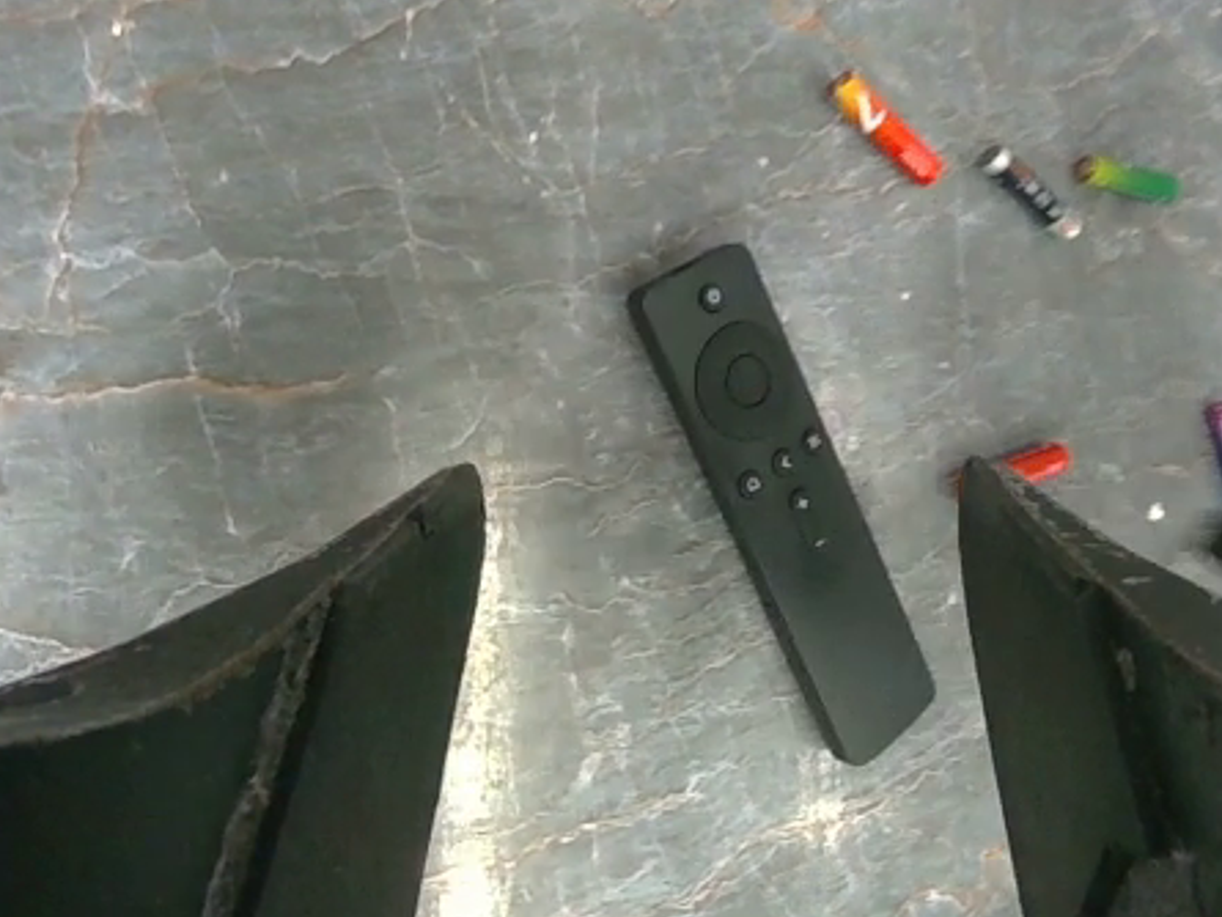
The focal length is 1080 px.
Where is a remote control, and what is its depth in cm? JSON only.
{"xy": [707, 319], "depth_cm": 28.4}
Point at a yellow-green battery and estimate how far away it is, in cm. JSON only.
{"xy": [1151, 188], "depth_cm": 37.8}
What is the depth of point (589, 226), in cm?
28.3
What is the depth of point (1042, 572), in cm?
10.9
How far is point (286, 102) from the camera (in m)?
0.246
